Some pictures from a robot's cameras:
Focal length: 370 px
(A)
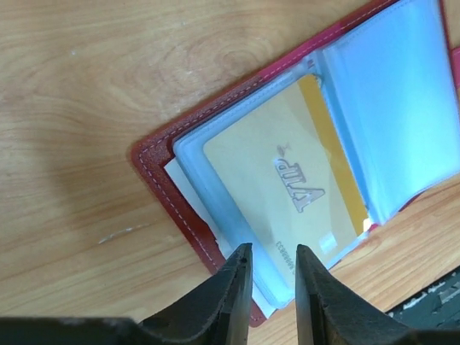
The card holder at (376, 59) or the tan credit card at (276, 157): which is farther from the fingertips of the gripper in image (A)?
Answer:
The card holder
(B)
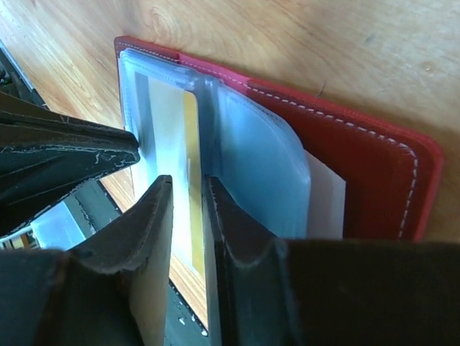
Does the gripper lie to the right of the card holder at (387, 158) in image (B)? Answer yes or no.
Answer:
No
